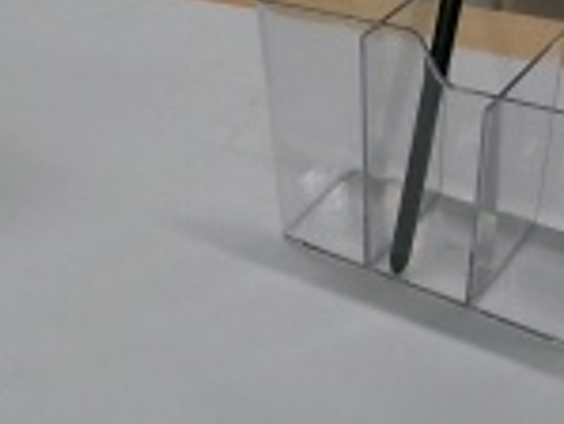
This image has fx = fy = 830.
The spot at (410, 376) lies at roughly 27.1 centimetres from the camera.
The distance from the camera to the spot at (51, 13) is 55.6 centimetres.
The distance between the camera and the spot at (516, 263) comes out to 27.0 centimetres.
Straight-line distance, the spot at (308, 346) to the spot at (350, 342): 1.5 centimetres.
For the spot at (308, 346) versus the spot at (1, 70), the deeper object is the spot at (1, 70).
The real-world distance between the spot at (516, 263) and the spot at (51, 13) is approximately 39.6 centimetres.
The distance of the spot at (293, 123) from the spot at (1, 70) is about 26.5 centimetres.
